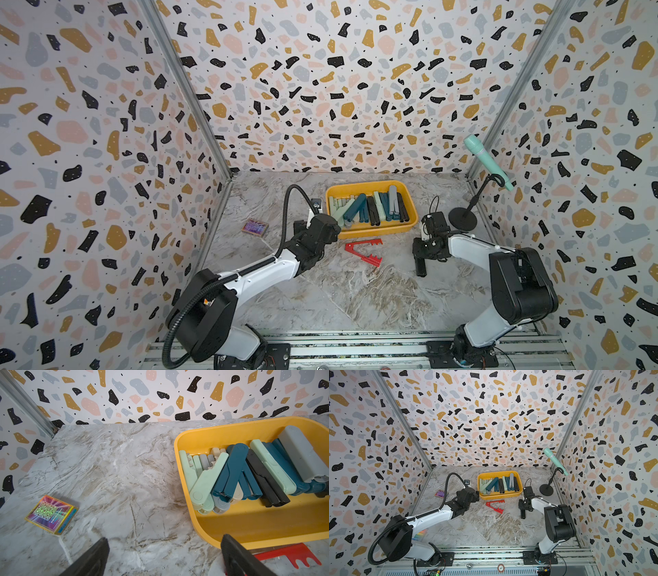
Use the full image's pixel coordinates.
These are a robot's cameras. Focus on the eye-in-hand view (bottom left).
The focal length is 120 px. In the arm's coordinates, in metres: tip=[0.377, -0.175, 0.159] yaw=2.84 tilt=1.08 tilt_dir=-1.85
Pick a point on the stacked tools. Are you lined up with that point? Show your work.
Stacked tools: pixel (231, 469)
Going straight down, the gripper lands at: (165, 554)
Error right in the image ≈ 0.138 m
Error up in the image ≈ 0.134 m
Image right, in the arm's axes = (cos(yaw), sin(yaw)) = (cos(2.84), sin(2.84)) = (-0.955, 0.297)
Image up, in the arm's axes = (-sin(yaw), cos(yaw)) = (-0.297, -0.955)
Move = error right · image right + error up · image up = 0.138 · (-0.955, 0.297) + 0.134 · (-0.297, -0.955) = (-0.172, -0.087) m
New position = tip + move = (0.377, -0.175) + (-0.172, -0.087) = (0.205, -0.262) m
Length of the move = √((-0.172)² + (-0.087)²) = 0.193 m
Lined up (within 0.02 m)? 0.193 ≥ 0.02, so no
